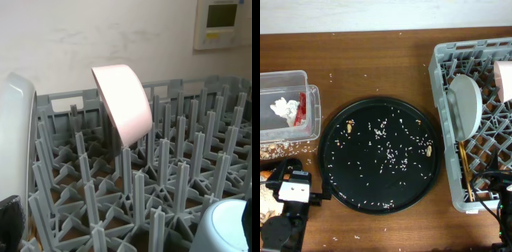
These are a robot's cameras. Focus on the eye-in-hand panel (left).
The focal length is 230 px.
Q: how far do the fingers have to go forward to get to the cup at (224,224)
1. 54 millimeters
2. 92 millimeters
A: 1
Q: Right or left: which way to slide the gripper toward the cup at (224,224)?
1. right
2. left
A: 1
